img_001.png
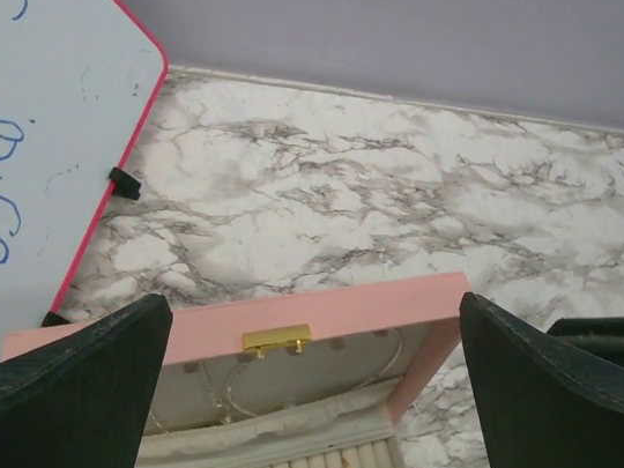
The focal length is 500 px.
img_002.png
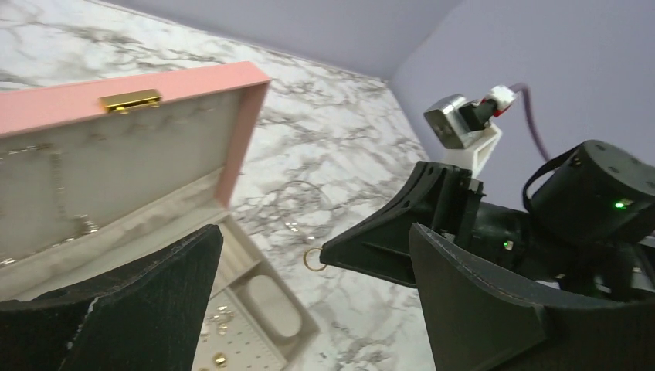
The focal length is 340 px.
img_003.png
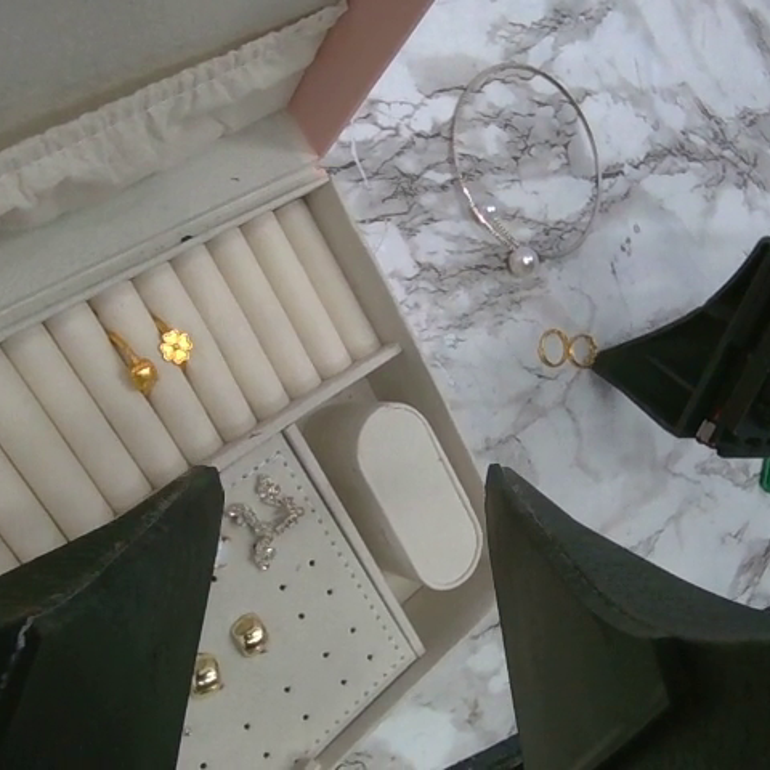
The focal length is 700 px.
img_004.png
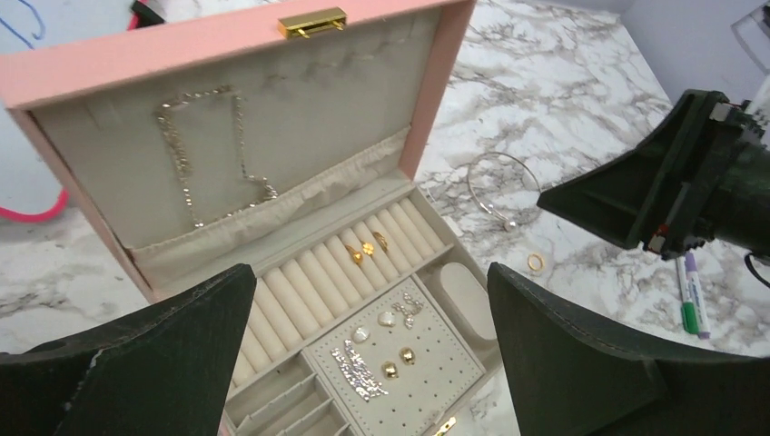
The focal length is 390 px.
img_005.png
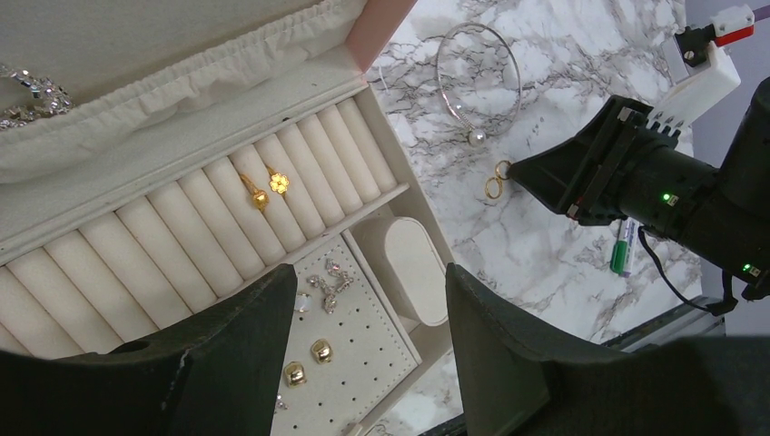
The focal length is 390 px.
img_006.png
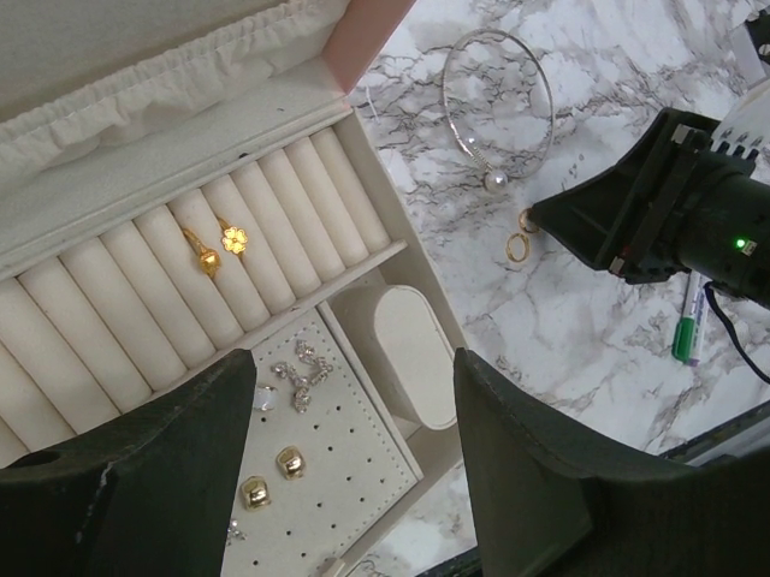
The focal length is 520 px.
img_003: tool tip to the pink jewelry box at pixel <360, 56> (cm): 11.5
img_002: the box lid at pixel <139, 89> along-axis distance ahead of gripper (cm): 8.9
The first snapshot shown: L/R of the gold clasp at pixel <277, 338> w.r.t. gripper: left
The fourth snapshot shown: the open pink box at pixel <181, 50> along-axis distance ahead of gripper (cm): 6.5
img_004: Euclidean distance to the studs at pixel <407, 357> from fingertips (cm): 16.9
